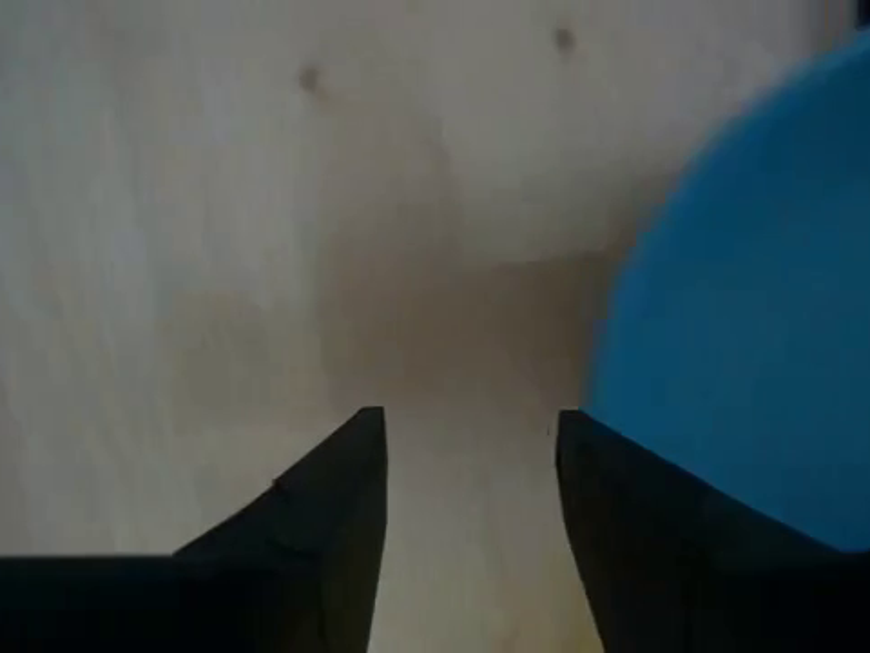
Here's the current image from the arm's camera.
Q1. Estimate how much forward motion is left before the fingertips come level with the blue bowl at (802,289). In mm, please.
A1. around 50 millimeters

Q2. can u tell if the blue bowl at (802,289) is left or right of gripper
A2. right

